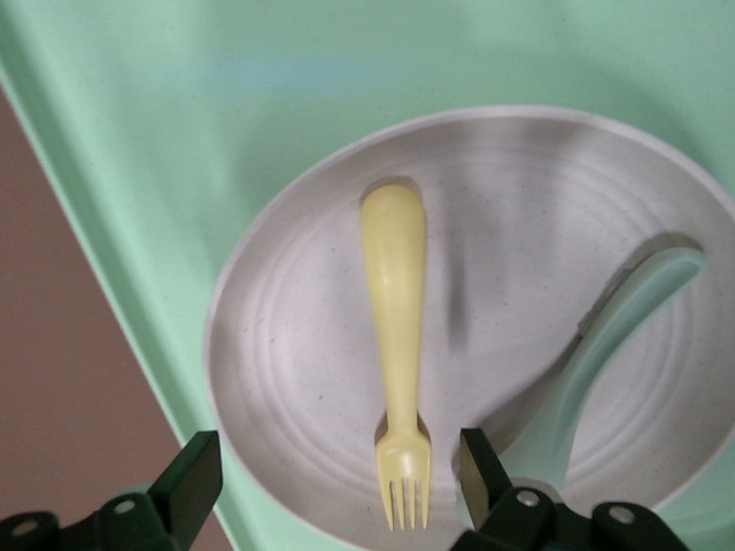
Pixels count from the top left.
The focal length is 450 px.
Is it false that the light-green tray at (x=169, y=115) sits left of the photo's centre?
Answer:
No
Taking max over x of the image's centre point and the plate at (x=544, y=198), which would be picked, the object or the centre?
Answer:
The object
